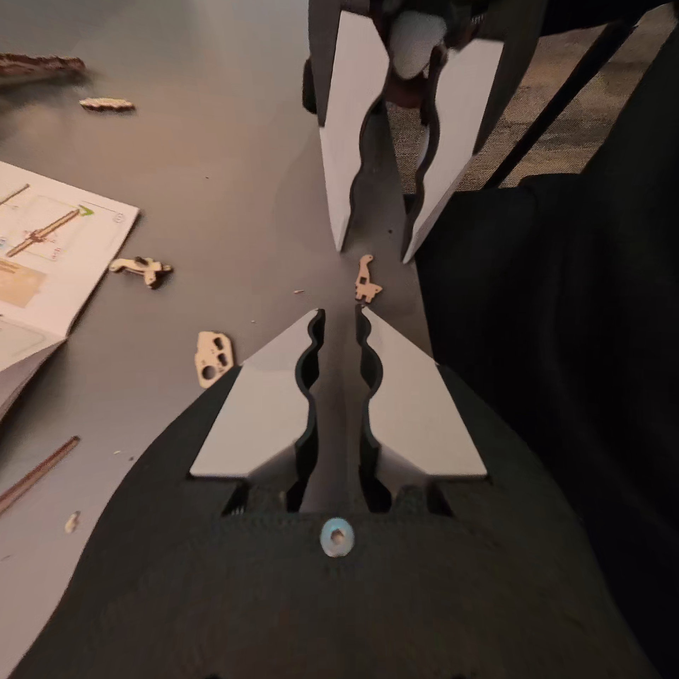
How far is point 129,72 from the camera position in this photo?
0.668 ft

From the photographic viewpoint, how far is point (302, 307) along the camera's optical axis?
0.177 meters

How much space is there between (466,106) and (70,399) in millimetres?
251

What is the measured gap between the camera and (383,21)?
13.1 cm

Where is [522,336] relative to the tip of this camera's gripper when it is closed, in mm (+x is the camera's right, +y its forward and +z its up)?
(105, 12, -14)

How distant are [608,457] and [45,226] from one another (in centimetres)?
32.0

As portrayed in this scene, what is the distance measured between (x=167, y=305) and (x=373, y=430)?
0.507 feet

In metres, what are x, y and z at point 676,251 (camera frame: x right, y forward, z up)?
(0.122, 0.104, 0.032)

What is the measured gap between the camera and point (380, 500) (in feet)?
0.513

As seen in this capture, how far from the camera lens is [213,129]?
19.9 centimetres

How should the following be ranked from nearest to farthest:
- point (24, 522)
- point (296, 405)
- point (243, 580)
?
point (243, 580)
point (296, 405)
point (24, 522)

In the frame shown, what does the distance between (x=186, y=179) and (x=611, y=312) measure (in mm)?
247

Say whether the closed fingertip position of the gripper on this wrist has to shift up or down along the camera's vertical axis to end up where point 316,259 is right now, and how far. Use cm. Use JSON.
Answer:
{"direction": "up", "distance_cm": 3.7}

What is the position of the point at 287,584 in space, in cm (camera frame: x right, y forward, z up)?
(-0.8, 4.4, -3.8)

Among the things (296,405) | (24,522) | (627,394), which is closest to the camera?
(296,405)

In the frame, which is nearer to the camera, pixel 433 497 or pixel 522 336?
pixel 433 497

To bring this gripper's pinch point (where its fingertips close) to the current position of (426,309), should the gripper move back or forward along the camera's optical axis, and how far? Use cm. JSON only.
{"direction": "forward", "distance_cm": 3.7}

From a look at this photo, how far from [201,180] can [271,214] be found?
5.3 cm

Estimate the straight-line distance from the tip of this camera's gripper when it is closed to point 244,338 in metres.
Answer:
0.062

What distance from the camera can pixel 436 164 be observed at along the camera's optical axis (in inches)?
5.81

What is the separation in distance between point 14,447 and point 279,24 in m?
0.337

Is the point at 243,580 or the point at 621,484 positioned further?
the point at 621,484

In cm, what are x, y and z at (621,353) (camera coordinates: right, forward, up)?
(11.5, 11.6, -0.6)

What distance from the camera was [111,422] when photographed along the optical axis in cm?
15.4

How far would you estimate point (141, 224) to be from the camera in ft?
0.590

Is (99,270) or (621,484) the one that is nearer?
(621,484)

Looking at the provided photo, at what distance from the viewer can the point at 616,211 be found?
0.407 feet
